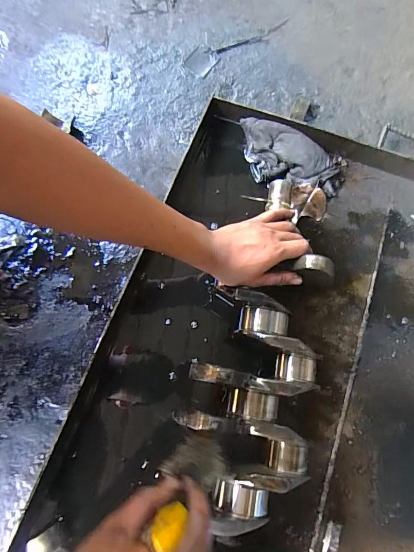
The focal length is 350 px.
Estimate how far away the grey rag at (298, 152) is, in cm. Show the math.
Opposite edges: (244, 143), (345, 164)
Physical span ≈ 17.3 cm
Apparent span = √((345 − 244)² + (164 − 143)²) = 103 px
Distance = focal length × physical span / apparent span = 350 × 17.3 / 103 = 58.8 cm
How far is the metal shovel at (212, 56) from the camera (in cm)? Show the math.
Opposite edges: (195, 75), (287, 18)
Physical span ≈ 21.2 cm
Apparent span = √((287 − 195)² + (75 − 18)²) = 108 px
Distance = focal length × physical span / apparent span = 350 × 21.2 / 108 = 68.7 cm
